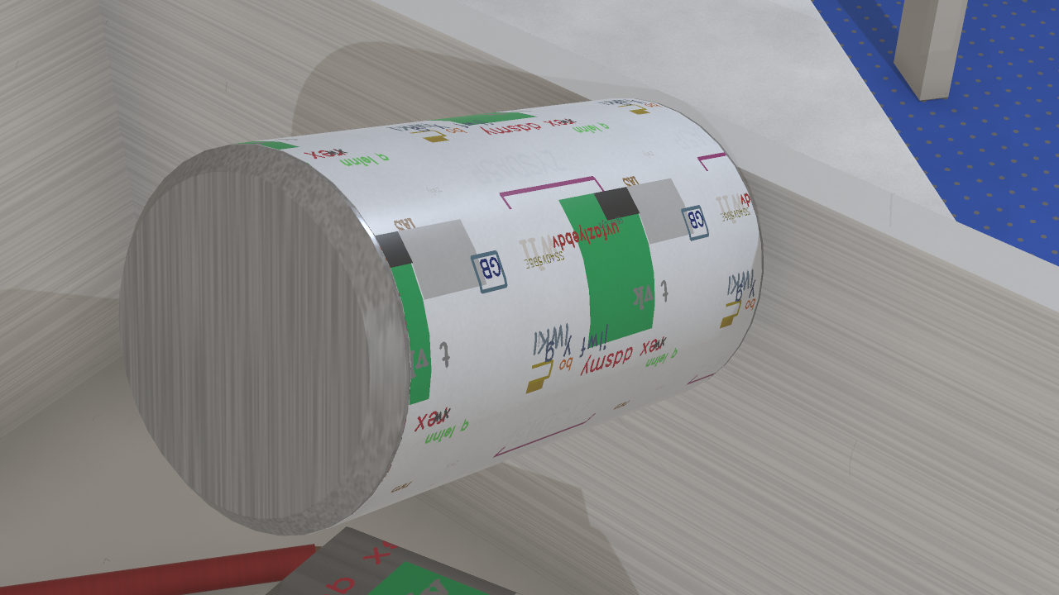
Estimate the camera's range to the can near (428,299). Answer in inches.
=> 10.9
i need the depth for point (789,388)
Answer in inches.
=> 15.4
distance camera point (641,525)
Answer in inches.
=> 17.9
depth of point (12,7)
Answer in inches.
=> 18.5
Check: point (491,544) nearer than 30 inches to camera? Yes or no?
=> yes
